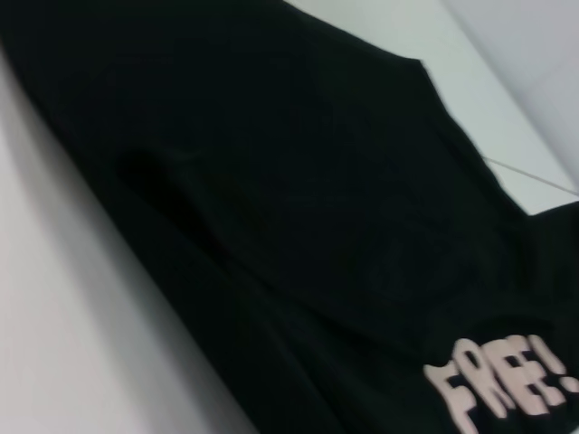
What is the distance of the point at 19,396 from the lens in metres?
0.177

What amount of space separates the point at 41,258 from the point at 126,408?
0.209ft

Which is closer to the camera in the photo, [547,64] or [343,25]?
[343,25]

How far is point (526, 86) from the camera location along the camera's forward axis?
3.017 ft

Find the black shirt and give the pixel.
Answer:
(298,208)

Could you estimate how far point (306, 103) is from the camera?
414 mm

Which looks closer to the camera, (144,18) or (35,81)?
(35,81)

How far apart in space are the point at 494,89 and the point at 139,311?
780 mm

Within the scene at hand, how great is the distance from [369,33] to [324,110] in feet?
0.808

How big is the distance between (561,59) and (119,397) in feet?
2.968

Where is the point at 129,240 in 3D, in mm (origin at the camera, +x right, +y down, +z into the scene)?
(-69, 10, 249)

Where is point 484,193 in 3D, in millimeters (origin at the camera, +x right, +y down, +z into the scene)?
(194, -26, 534)

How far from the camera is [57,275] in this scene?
8.20 inches

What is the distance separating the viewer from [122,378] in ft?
0.668

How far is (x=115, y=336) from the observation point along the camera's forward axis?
21.2 cm

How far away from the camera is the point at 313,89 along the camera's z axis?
1.423ft

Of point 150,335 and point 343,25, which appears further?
point 343,25

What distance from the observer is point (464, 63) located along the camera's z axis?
2.752 ft
